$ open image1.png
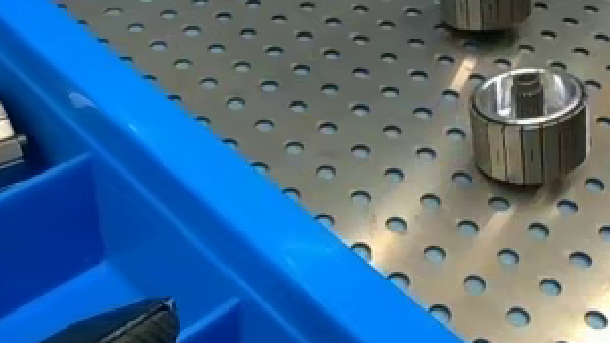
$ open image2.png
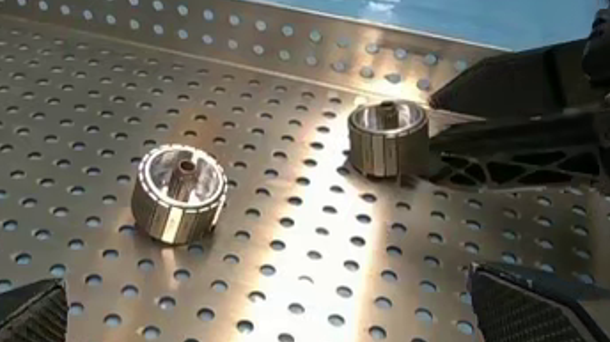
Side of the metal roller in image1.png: right.
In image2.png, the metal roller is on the left.
